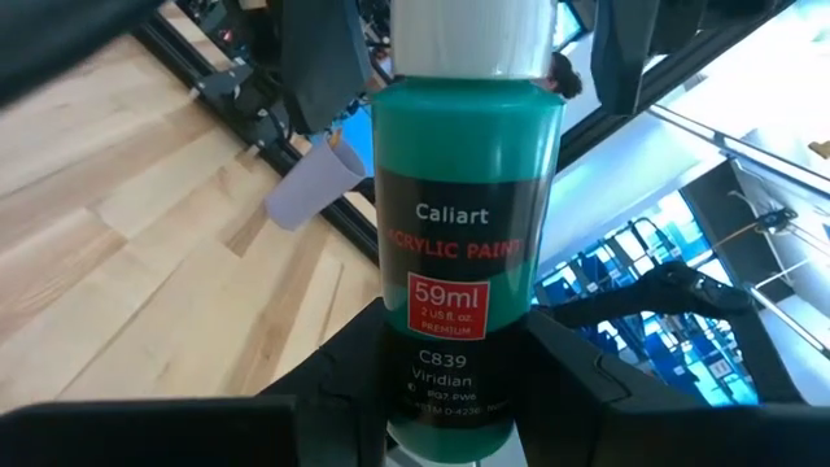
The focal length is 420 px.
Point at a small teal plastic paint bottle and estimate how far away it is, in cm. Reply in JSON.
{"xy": [464, 121], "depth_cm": 6.6}
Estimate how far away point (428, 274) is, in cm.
7.7
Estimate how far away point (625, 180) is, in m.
3.980
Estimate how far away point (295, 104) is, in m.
0.097
